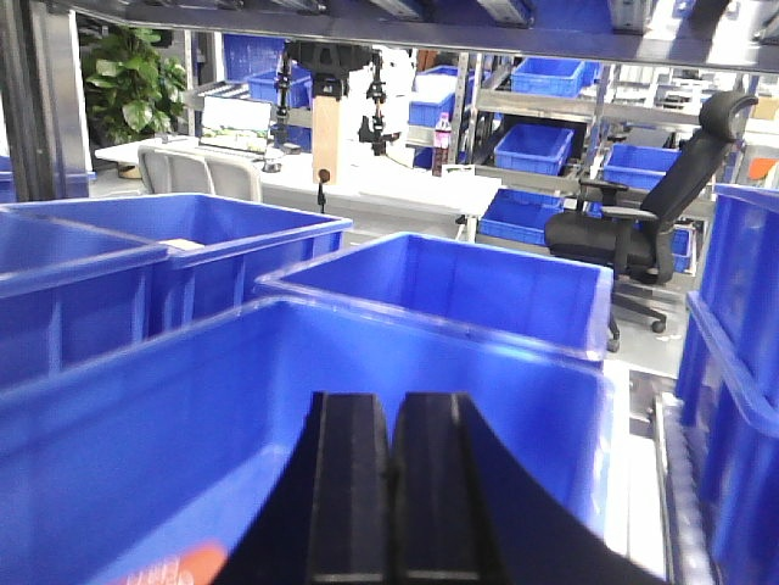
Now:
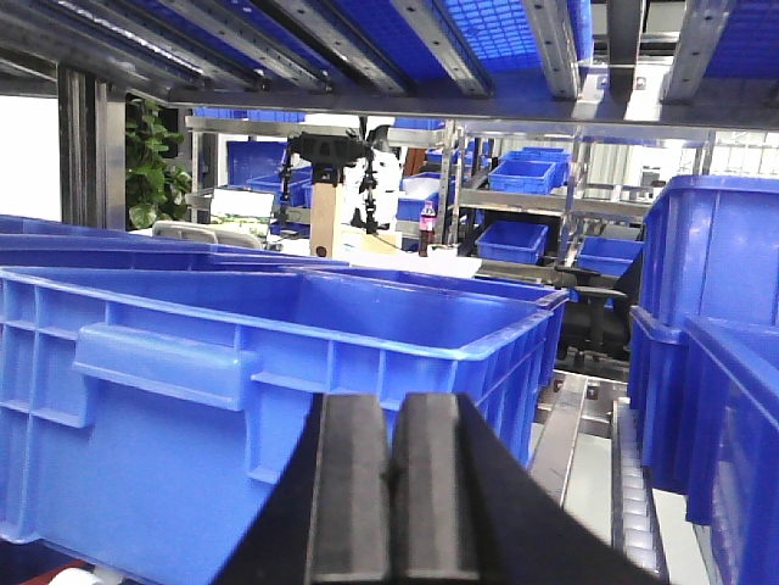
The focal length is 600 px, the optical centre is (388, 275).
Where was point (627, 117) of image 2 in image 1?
[710, 60]
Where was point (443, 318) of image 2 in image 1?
[467, 369]
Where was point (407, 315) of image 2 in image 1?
[419, 358]
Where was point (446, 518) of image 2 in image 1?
moved
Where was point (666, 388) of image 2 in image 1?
[758, 479]
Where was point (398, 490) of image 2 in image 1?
on the gripper
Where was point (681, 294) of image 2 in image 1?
out of view
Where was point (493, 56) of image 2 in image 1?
out of view
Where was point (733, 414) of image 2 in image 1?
out of view
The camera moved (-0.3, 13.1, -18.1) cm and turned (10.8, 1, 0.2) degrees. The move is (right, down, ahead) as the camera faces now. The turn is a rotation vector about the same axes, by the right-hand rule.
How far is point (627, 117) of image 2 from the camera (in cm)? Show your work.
Match in image 1: (710, 60)
Lens distortion: small
Without the rotation = (710, 60) rotated by (-10.8, -1, -0.2) degrees = (681, 181)
Disparity in y = 181 - 117 = 64 px
Pixels from centre = 181 - 275 = -94 px
Depth = (focal length × move down - pixels from centre × move ahead) / disparity = (600 × 13.1 - (-94) × (-18.1)) / 64 = (7860 - 1701.4) / 64 = 6158.6 / 64 = 96.2 cm
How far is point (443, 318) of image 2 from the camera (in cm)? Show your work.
Match in image 1: (467, 369)
Lens distortion: small
Without the rotation = (467, 369) rotated by (-10.8, -1, -0.2) degrees = (461, 489)
Disparity in y = 489 - 318 = 171 px
Pixels from centre = 489 - 275 = 214 px
Depth = (focal length × move down - pixels from centre × move ahead) / disparity = (600 × 13.1 - 214 × (-18.1)) / 171 = (7860 - (-3873.4)) / 171 = 11733.4 / 171 = 68.6 cm
